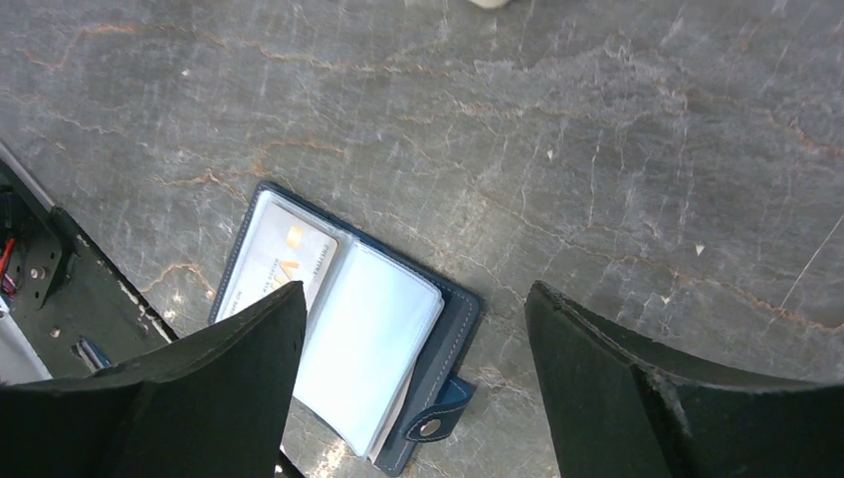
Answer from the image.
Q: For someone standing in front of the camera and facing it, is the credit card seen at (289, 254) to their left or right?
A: right
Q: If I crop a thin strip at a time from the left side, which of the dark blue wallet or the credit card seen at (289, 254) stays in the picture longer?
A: the dark blue wallet
